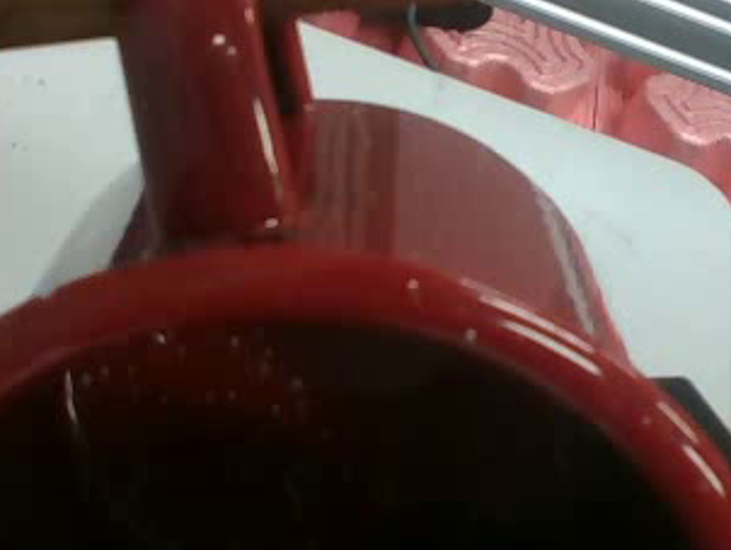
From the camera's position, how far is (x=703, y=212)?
56.0cm

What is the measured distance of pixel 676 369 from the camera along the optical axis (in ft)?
1.675

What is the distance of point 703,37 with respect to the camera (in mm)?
723

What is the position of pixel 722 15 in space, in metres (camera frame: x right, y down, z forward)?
(0.178, -0.129, 0.720)

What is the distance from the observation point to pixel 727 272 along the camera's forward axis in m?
0.545

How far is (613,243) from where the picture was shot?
538 mm

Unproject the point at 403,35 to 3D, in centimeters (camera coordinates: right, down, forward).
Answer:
(2.2, -14.2, 86.1)

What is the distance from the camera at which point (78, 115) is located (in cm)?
50.3

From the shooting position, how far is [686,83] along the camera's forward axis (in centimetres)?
91.0

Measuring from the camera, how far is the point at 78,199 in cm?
48.2

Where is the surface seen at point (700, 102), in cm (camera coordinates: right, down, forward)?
(21.2, -10.9, 91.6)

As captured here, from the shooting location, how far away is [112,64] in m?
0.521
